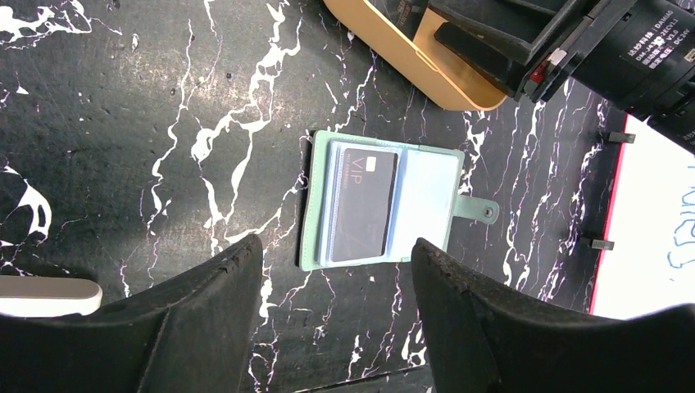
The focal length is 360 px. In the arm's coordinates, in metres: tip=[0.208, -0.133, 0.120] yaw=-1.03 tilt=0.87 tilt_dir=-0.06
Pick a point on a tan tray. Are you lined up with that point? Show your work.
Tan tray: at (450, 82)
Spot straight below the gripper: (248, 200)
Gap right in the picture: about 0.136 m
Gap up in the picture: about 0.081 m
Picture right, in the arm's axes = (cos(yaw), sin(yaw)) = (cos(-1.03), sin(-1.03)) = (0.515, -0.857)
Picture up, in the arm's axes = (-sin(yaw), cos(yaw)) = (0.857, 0.515)
Move = gap right * picture right + gap up * picture up = 0.136 * (0.515, -0.857) + 0.081 * (0.857, 0.515) = (0.139, -0.075) m
Target = tip + move = (0.208, -0.133) + (0.139, -0.075) = (0.347, -0.208) m
Distance to move = sqrt(0.139^2 + (-0.075)^2) = 0.158 m
Lined up (within 0.02 m)? 0.158 >= 0.02, so no
